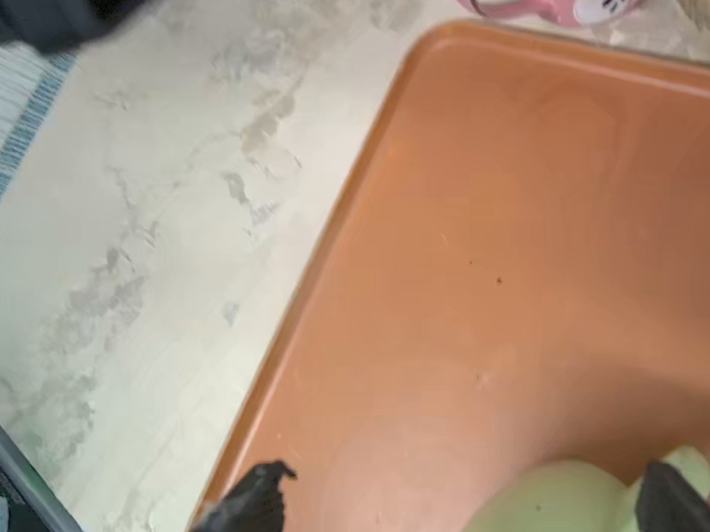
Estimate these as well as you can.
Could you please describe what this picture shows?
A copper-coloured tray lies on a pale marble-patterned surface, with a light green rounded object on it at the bottom, part of a pink item at the top, and dark gripper tips at the lower edge.
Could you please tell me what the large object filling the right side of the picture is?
It is a copper-coloured tray with a raised rim.
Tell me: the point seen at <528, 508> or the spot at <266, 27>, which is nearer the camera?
The point seen at <528, 508>.
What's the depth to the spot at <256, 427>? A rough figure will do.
0.36 metres.
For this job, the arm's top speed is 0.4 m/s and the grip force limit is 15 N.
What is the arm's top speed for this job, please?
The arm's top speed is 0.4 m/s.
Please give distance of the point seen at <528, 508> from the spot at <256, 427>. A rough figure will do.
0.22 metres.
